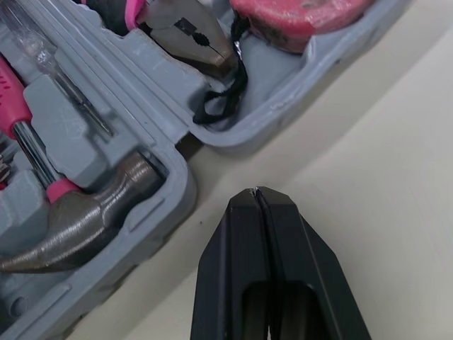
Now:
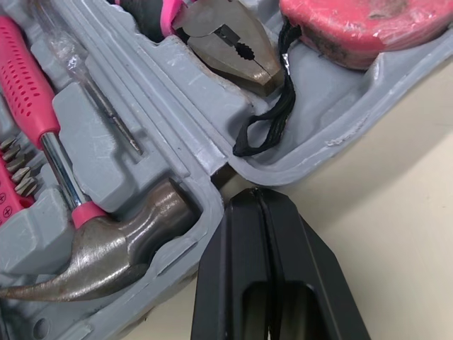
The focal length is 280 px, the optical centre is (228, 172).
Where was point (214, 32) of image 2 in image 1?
[174, 25]
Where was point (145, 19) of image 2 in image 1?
[110, 16]
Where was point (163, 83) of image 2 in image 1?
[130, 70]
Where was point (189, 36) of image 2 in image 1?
[151, 29]
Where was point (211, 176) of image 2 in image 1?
[175, 144]
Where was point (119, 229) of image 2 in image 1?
[94, 198]
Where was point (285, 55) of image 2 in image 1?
[237, 43]
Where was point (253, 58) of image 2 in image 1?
[208, 44]
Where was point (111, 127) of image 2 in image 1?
[82, 113]
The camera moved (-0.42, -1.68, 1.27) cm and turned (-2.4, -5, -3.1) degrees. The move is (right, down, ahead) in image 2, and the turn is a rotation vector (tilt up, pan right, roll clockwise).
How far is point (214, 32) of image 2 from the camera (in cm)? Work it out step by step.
In image 1: (174, 25)
Lens distortion: small
Without the rotation = (174, 25) rotated by (2.4, 5, 3.1) degrees = (206, 9)
Shift in y = 9 - 32 = -23 px
Pixels from centre = 9 - 172 = -163 px
Depth = (focal length * move down - pixels from centre * move ahead) / shift = (280 * (-1.68) - (-163) * 1.27) / (-23) = (-470.4 - (-207.01)) / (-23) = -263.39 / (-23) = 11.5 cm
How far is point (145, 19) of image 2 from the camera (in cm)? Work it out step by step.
In image 1: (110, 16)
Lens distortion: small
Without the rotation = (110, 16) rotated by (2.4, 5, 3.1) degrees = (144, 0)
Shift in y = 0 - 19 = -19 px
Pixels from centre = 0 - 172 = -172 px
Depth = (focal length * move down - pixels from centre * move ahead) / shift = (280 * (-1.68) - (-172) * 1.27) / (-19) = (-470.4 - (-218.44)) / (-19) = -251.96 / (-19) = 13.3 cm
